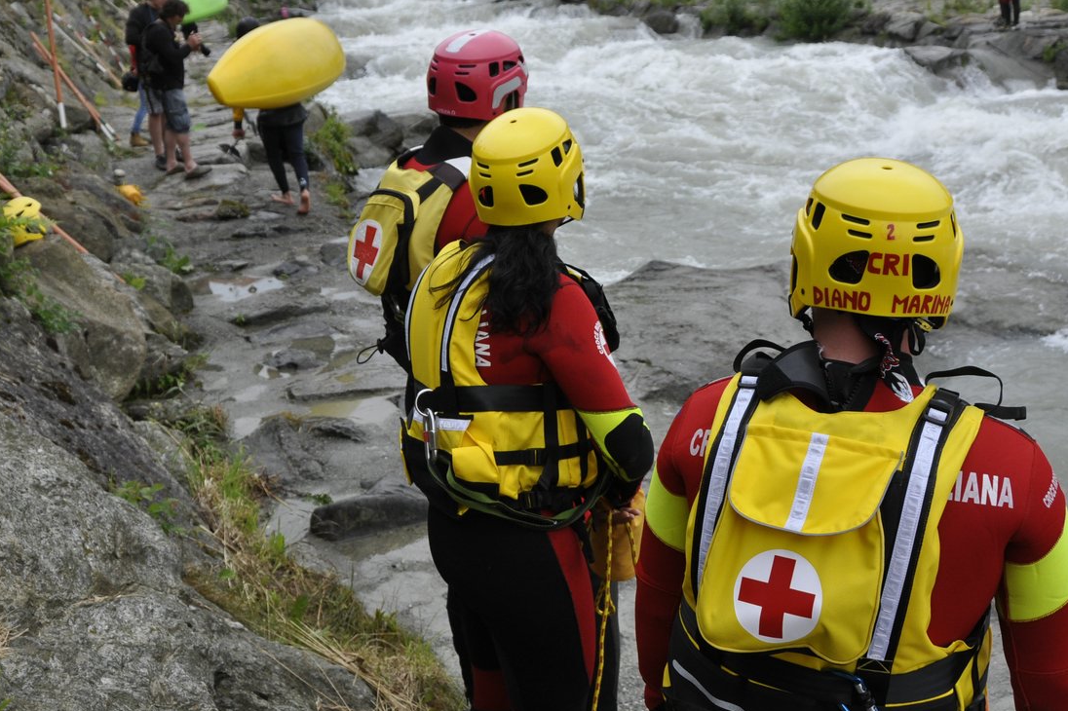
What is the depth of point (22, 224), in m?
5.533
